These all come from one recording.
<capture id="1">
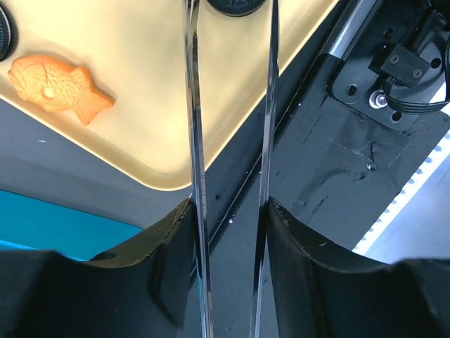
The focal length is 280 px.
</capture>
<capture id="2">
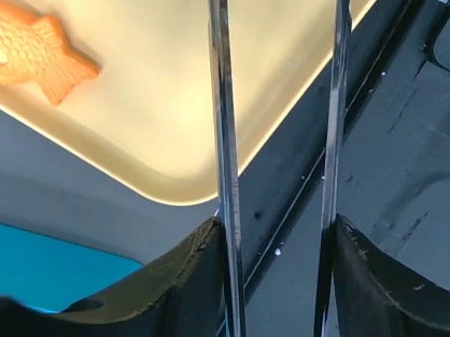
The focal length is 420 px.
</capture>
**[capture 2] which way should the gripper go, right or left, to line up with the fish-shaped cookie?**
left

